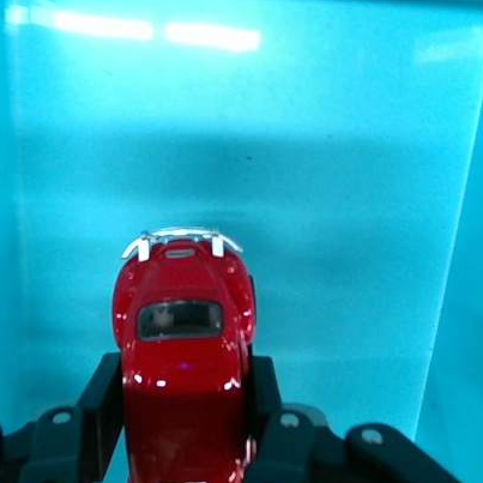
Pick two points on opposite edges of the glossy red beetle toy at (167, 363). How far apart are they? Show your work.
True size ≈ 3.8 cm
Edges: (121, 363), (249, 363)
Size in pixels = 249 - 121 = 128 px
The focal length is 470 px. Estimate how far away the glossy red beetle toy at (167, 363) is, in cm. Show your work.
Distance = focal length × true size / size in pixels = 470 × 3.8 / 128 = 14.0 cm
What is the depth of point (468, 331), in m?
0.227
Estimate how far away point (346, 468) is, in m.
0.104
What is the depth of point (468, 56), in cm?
21.3
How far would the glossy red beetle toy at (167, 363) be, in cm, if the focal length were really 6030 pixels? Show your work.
Distance = focal length × true size / size in pixels = 6030 × 3.8 / 128 = 179.0 cm
